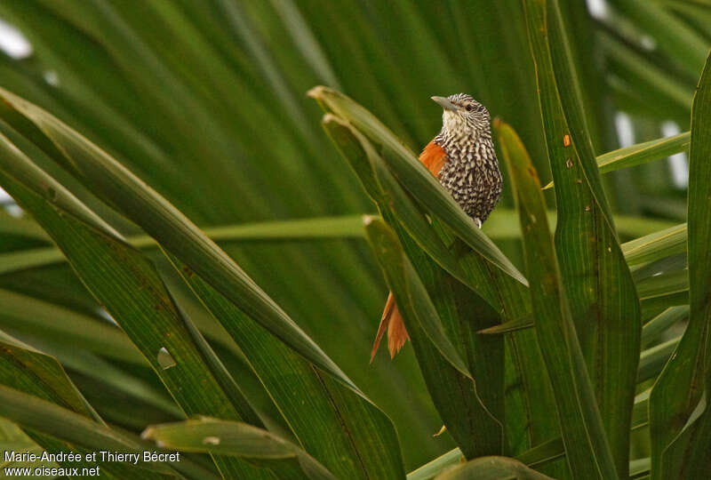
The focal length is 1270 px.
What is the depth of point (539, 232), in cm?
44.5
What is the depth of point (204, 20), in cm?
80.9
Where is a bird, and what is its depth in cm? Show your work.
Position in the image: (459, 179)
Endpoints: (392, 357), (480, 104)
Size in the image = √((480 − 392)² + (357 − 104)²) = 268 px
Real size ≈ 15.5 cm
Depth = focal length × real size / size in the image = 1270 × 15.5 / 268 = 73.5 cm
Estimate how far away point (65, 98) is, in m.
0.81
